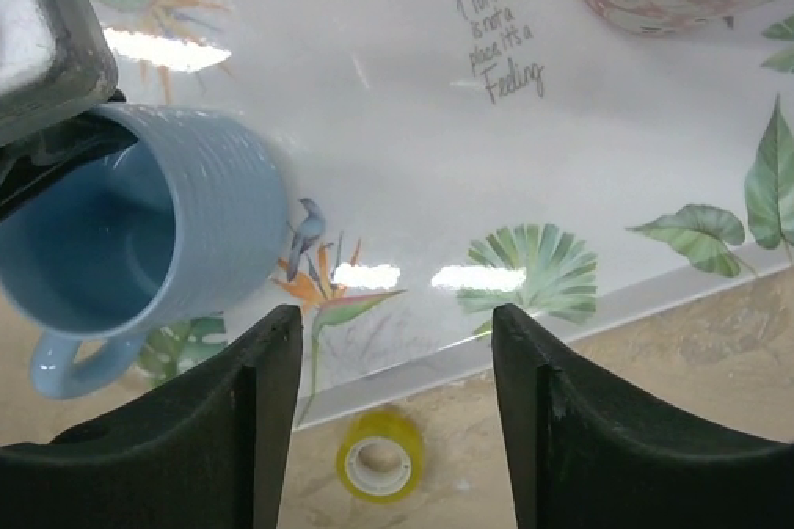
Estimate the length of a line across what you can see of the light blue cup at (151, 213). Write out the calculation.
Actual size ≈ 12.4 cm
Edges: (13, 302), (262, 144)
Size in the image = √((262 - 13)² + (302 - 144)²) = 295 px
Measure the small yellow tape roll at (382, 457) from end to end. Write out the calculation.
Actual size ≈ 5.1 cm
Edges: (367, 501), (396, 413)
Size in the image = √((396 - 367)² + (501 - 413)²) = 93 px
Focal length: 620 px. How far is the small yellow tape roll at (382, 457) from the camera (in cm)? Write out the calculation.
Depth = focal length · actual size / size in the image = 620 · 5.1 / 93 = 34.0 cm
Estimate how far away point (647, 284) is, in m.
0.308
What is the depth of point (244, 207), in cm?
26.4
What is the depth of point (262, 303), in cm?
32.9
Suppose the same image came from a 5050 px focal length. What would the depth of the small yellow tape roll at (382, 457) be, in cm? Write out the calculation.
Depth = focal length · actual size / size in the image = 5050 · 5.1 / 93 = 276.9 cm
